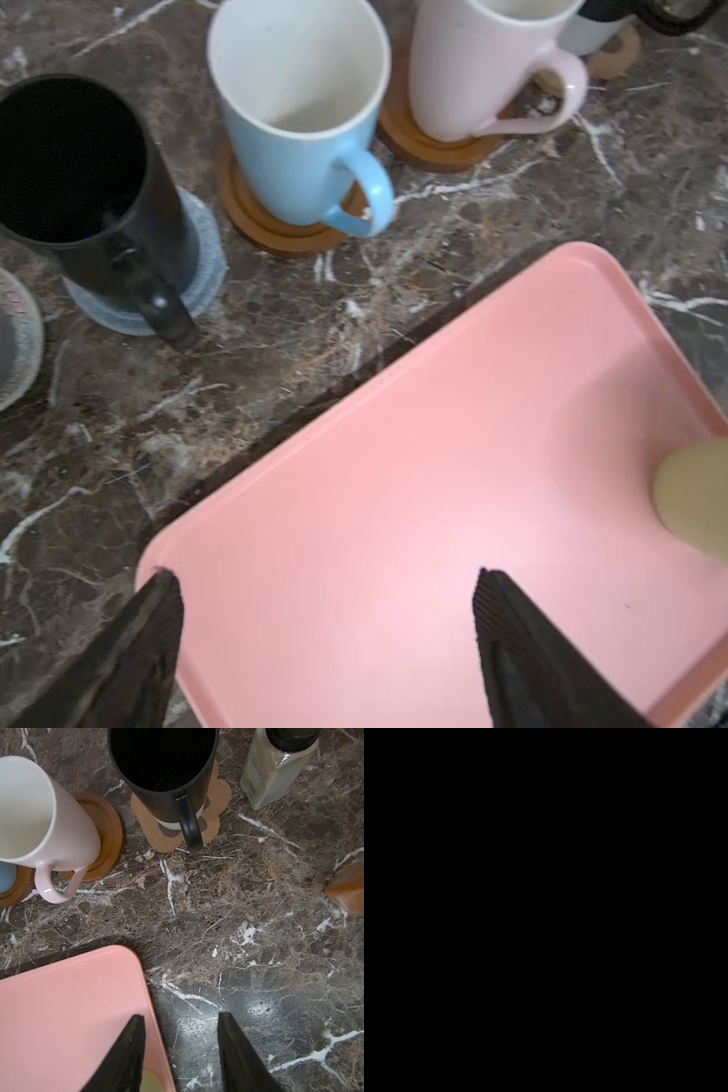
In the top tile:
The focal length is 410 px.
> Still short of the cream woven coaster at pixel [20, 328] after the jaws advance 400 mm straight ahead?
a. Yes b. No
b
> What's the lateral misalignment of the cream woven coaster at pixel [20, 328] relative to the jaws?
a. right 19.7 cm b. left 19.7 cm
b
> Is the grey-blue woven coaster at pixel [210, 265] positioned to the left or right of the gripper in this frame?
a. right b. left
b
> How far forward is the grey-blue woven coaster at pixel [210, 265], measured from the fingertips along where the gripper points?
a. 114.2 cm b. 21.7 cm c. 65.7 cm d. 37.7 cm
b
